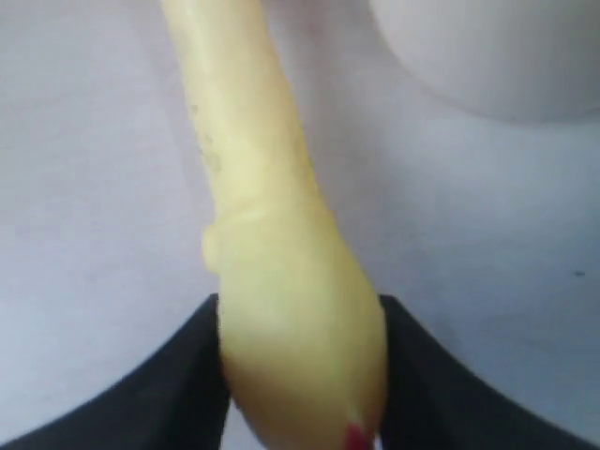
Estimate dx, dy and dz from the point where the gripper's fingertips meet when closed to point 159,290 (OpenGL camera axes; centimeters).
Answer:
(-4.2, 0.7, -1.6)

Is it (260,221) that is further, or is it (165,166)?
(165,166)

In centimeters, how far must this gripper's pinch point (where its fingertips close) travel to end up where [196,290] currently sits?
3.7

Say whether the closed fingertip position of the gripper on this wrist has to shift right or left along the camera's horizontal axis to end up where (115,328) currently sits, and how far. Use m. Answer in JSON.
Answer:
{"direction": "left", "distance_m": 0.054}

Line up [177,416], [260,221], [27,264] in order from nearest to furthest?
[177,416] → [260,221] → [27,264]

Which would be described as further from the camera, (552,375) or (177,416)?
(552,375)

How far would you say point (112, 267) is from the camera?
136 mm

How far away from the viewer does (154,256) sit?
13.7 centimetres

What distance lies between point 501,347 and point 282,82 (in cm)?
10.1

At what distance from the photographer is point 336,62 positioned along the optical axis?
14.7 centimetres

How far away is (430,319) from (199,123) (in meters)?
0.088

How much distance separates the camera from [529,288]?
14.3 cm

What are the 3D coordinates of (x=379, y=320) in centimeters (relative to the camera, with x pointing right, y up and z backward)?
(1.7, -2.4, -9.6)

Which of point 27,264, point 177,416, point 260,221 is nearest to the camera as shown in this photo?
point 177,416

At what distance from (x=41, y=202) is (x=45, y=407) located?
5.8cm

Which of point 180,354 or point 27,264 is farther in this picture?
point 27,264

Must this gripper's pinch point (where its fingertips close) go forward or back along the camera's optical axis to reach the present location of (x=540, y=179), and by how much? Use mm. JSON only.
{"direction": "forward", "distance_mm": 28}

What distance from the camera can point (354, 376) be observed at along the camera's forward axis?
3.45 inches

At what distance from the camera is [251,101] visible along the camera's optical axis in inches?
4.04

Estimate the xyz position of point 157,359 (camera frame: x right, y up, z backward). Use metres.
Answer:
(-0.026, -0.028, -0.085)

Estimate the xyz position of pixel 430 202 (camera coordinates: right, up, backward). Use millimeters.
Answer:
(41, 0, -144)

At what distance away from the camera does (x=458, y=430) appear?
0.063m

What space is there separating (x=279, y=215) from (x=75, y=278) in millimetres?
74

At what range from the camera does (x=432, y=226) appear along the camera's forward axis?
14.3 centimetres

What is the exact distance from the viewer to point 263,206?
0.097m

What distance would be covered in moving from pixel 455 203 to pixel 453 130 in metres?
0.023

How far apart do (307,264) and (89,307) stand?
7.7cm
